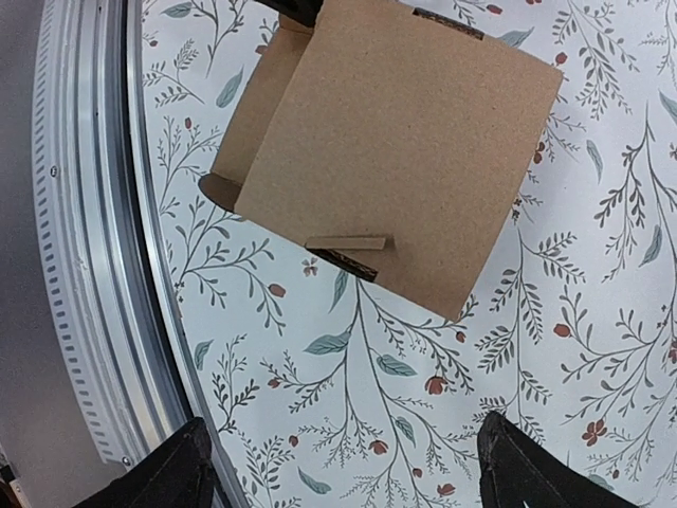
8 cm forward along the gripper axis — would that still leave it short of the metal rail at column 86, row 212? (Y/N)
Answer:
Y
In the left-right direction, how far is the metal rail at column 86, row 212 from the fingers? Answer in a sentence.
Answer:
The left-right offset of the metal rail at column 86, row 212 with respect to the end effector is 21.4 cm left.
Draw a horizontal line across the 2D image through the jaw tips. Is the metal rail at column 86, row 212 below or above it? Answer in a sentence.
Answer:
The metal rail at column 86, row 212 appears above the jaw tips in the 2D image.
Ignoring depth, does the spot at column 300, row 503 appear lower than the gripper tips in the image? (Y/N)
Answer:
Y.
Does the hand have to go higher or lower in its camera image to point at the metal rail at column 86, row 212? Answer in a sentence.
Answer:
In the wrist camera image, pointing straight at the metal rail at column 86, row 212 requires the gripper to move up.
